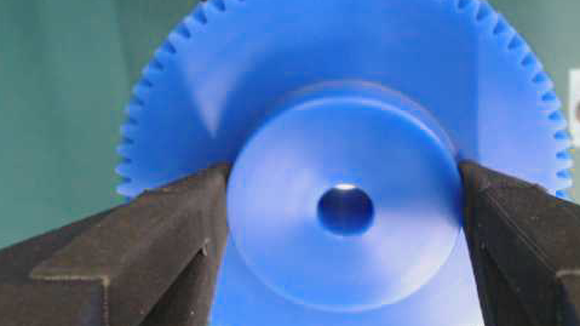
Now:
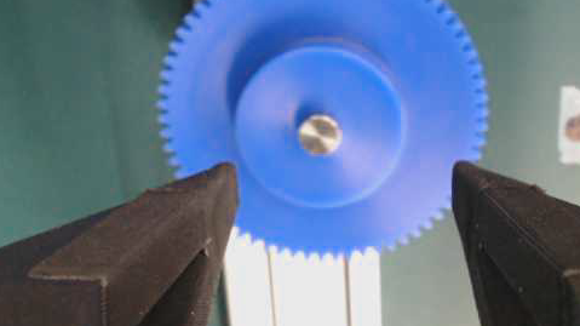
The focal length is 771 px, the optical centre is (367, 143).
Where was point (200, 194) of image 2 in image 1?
on the gripper
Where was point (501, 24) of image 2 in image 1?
[509, 10]
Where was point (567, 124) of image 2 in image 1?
[577, 107]
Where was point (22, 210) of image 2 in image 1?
[48, 205]
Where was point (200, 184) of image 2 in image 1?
on the gripper
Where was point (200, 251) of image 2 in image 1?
on the gripper
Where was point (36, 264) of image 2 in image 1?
on the gripper
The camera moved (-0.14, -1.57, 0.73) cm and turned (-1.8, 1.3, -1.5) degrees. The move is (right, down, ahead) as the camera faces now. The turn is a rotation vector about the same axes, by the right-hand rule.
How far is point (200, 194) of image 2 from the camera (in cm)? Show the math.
In image 1: it moves with the camera, so can't triangulate
Depth ≈ 14.6 cm
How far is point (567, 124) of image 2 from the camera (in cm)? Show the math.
In image 1: (577, 107)
Lens distortion: small
With the camera's turn undone = (577, 107) rotated by (1.8, -1.3, 1.5) degrees = (560, 88)
Disparity in y = 88 − 124 = -36 px
Pixels from centre = 88 − 143 = -55 px
Depth = (focal length × move down − pixels from centre × move ahead) / disparity = (771 × (-1.57) − (-55) × 0.73) / (-36) = (-1210.47 − (-40.15)) / (-36) = -1170.32 / (-36) = 32.5 cm
